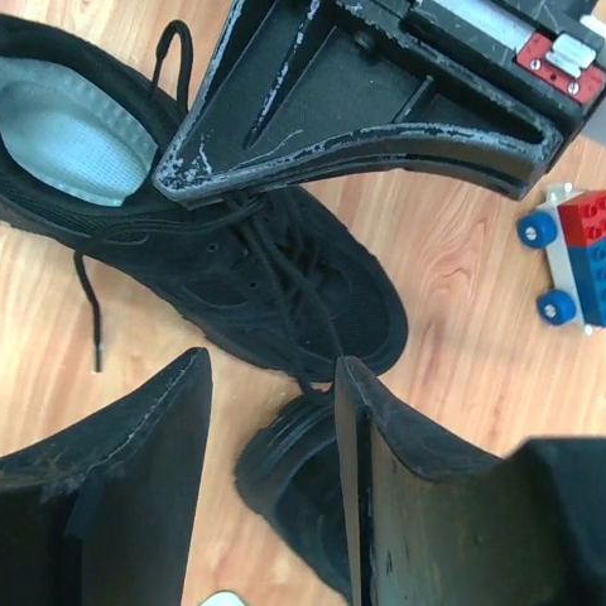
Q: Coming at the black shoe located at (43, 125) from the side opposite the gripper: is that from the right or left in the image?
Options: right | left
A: left
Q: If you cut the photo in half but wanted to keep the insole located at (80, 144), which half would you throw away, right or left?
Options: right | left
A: right
